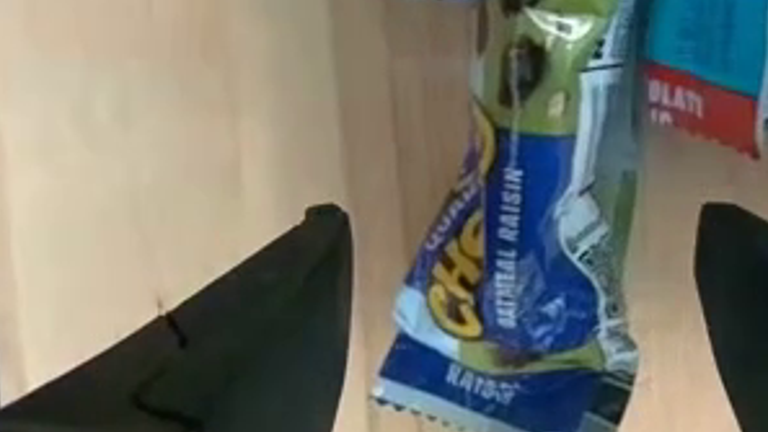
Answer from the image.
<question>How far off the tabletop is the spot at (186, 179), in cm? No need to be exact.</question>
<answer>Relative to the tabletop, the height of the spot at (186, 179) is 0 centimeters.</answer>
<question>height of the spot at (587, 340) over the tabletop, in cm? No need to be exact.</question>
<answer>Relative to the tabletop, the height of the spot at (587, 340) is 2 centimeters.</answer>
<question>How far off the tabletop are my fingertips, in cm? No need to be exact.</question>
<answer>To bring its tips level with the tabletop, the hand must descend 2 centimeters.</answer>
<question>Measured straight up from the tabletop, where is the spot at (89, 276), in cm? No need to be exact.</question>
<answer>Relative to the tabletop, the height of the spot at (89, 276) is 0 centimeters.</answer>
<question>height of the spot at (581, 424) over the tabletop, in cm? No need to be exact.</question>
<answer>Measured up from the tabletop, the spot at (581, 424) is at 2 centimeters.</answer>
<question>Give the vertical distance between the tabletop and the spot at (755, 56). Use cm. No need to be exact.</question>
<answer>The spot at (755, 56) is 2 centimeters above the tabletop.</answer>
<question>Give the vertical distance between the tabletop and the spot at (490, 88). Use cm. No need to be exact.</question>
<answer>The spot at (490, 88) is 3 centimeters above the tabletop.</answer>
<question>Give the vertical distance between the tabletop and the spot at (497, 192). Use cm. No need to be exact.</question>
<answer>Measured up from the tabletop, the spot at (497, 192) is at 3 centimeters.</answer>
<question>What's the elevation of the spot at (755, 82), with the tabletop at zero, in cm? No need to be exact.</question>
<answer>The spot at (755, 82) is 2 centimeters above the tabletop.</answer>
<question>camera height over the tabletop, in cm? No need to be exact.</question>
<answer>The lens's height over the tabletop is 13 centimeters.</answer>
